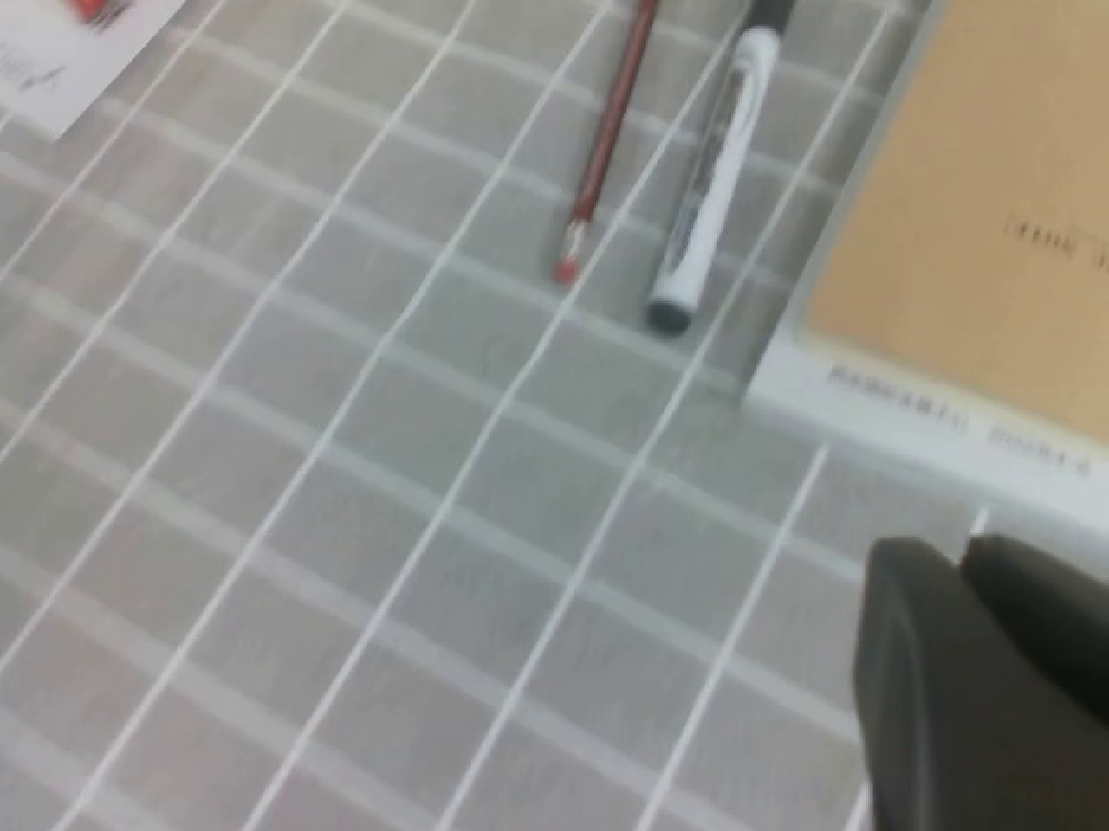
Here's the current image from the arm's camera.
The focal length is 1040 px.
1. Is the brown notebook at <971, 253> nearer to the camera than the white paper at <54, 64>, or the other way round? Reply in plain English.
Closer: the brown notebook
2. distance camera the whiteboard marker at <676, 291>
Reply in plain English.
About 0.337 metres.
